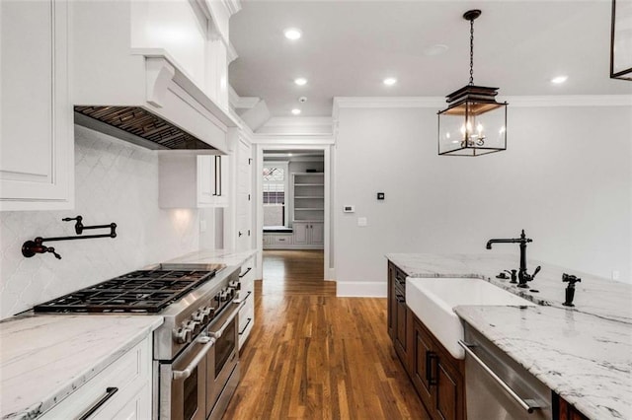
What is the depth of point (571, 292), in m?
1.58
